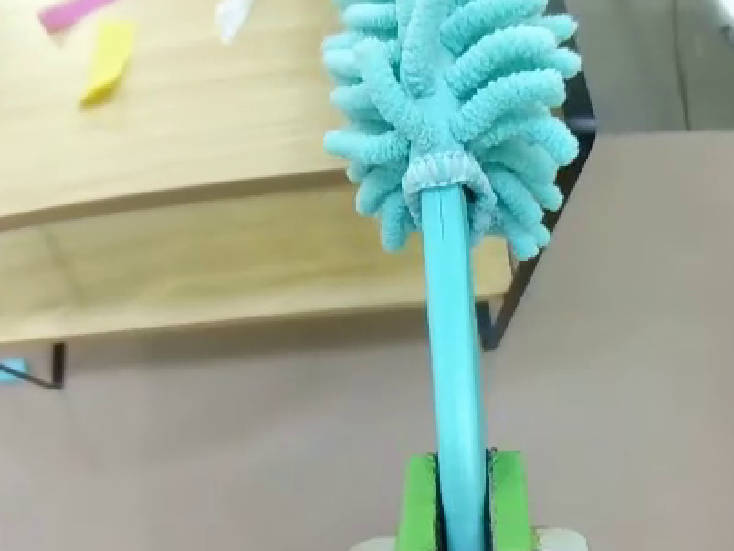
camera depth of the shelf seen at (46, 165) = 25.4 centimeters.
farther target (the fluffy duster seen at (450, 33), point (41, 132)) = Point (41, 132).
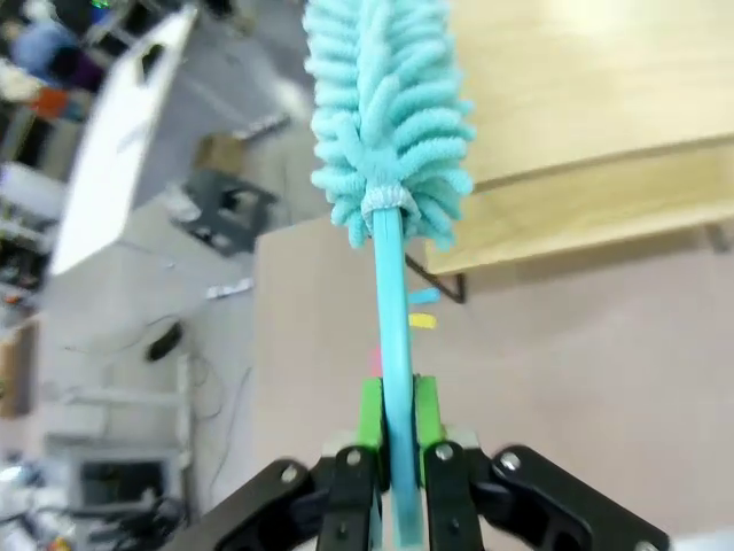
camera depth of the fluffy teal duster seen at (390, 126) = 13.1 centimeters.
farther target (point (165, 155), point (281, 207)) = Point (165, 155).
